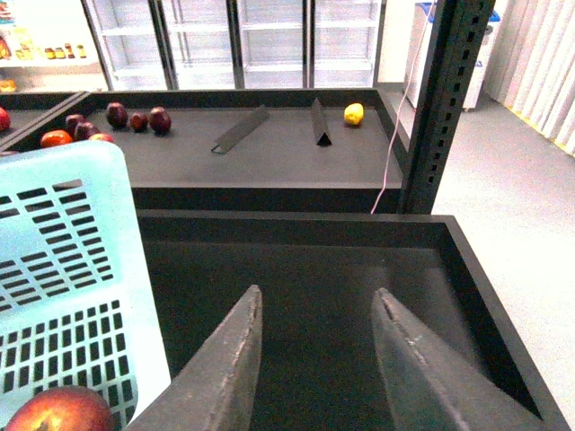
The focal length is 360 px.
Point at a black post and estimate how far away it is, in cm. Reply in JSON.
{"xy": [460, 26], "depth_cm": 52.8}
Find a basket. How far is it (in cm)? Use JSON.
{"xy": [78, 319], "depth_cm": 42.2}
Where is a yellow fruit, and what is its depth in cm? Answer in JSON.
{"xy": [354, 111], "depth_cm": 122.4}
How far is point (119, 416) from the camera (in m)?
0.343
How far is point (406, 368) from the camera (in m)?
0.076
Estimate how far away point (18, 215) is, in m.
0.333
